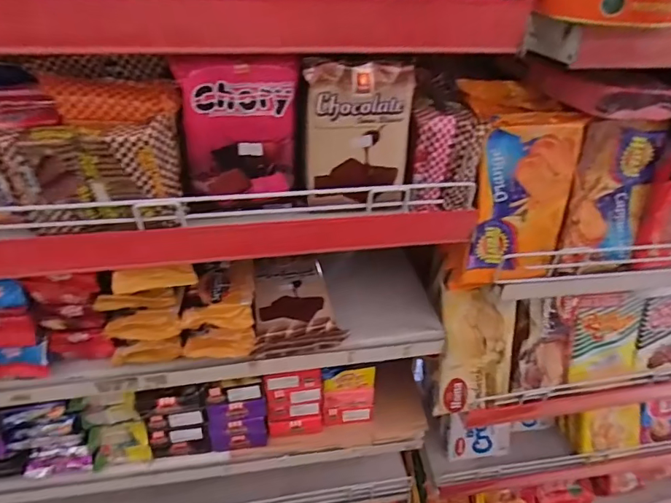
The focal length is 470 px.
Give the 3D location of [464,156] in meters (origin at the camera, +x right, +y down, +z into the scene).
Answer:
(0.130, -0.095, 0.472)

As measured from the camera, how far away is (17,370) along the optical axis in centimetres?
54.1

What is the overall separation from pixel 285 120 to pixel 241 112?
1.60 inches

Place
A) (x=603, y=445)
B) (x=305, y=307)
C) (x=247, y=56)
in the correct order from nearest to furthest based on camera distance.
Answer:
(x=247, y=56), (x=305, y=307), (x=603, y=445)

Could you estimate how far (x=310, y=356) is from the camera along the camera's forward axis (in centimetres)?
60.7

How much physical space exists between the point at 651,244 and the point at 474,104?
0.928ft

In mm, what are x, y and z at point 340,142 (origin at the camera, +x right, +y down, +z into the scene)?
(5, -103, 447)

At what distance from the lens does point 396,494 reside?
85.9 cm

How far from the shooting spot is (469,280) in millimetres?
564

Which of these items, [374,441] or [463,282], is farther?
[374,441]

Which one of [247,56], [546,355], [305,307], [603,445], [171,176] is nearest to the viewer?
[247,56]

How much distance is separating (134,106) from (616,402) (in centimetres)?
96.0

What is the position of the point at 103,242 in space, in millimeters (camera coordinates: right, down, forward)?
(-228, -9, 471)

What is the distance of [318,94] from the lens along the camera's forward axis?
416mm

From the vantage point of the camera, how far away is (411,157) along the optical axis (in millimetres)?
482

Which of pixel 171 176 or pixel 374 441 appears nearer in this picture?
pixel 171 176

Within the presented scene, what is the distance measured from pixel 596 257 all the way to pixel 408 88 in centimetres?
33.7

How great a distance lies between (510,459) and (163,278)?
0.763 m

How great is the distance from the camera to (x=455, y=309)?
0.643m

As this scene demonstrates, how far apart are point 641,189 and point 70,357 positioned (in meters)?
0.706

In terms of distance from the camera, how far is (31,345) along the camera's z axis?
0.525m

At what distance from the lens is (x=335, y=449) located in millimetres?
725

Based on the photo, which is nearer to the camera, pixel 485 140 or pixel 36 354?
pixel 485 140
